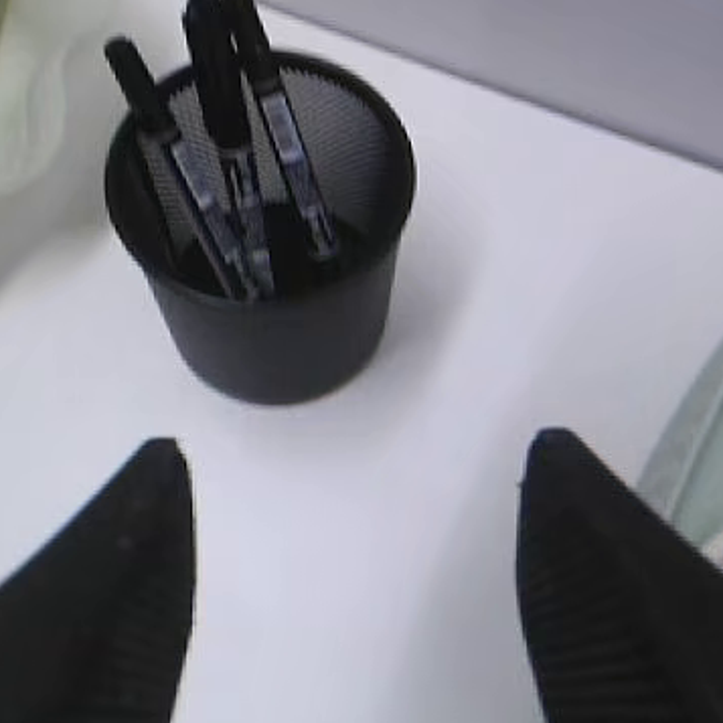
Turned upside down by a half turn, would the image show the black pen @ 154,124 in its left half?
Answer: No
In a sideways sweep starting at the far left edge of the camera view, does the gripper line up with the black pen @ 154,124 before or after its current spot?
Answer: Before
